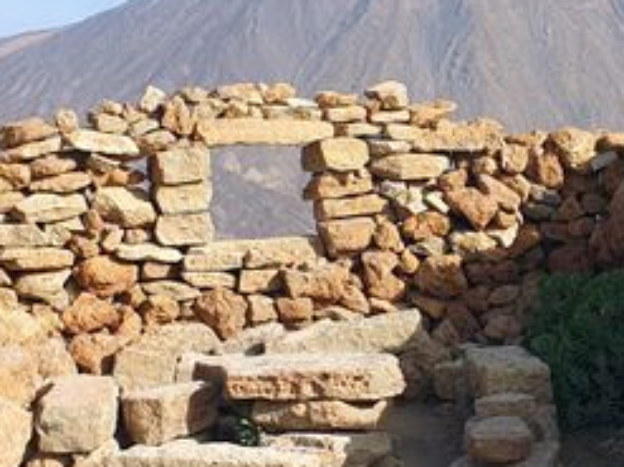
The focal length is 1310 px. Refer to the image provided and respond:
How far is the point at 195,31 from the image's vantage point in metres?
54.5

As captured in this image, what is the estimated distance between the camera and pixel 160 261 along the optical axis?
1157 centimetres

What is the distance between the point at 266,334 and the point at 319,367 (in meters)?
1.94

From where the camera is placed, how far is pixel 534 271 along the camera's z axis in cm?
1164

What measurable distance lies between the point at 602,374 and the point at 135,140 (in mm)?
4553

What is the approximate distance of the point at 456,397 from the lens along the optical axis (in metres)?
9.93

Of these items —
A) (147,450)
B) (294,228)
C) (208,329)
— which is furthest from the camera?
(294,228)

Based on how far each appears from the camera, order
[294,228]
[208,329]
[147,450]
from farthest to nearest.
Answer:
[294,228] → [208,329] → [147,450]

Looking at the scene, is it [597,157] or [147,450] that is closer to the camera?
[147,450]

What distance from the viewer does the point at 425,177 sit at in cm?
1177

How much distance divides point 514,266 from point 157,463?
4.34 metres

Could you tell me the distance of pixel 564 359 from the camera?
31.1 feet

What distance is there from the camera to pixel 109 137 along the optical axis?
1150 cm

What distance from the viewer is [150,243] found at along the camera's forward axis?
38.1 ft

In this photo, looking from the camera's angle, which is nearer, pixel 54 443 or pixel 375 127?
pixel 54 443

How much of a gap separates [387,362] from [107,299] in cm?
317

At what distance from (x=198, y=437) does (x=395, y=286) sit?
283cm

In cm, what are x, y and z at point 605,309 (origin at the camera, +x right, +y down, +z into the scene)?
(216, 57, 958)

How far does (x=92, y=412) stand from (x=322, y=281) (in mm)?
3094

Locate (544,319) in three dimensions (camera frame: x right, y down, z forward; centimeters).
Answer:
(182, 69, 1028)

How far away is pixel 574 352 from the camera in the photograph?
9482 millimetres

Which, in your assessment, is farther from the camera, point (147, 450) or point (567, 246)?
point (567, 246)

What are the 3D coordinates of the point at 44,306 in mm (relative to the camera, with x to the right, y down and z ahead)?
(-2113, 585, 11418)
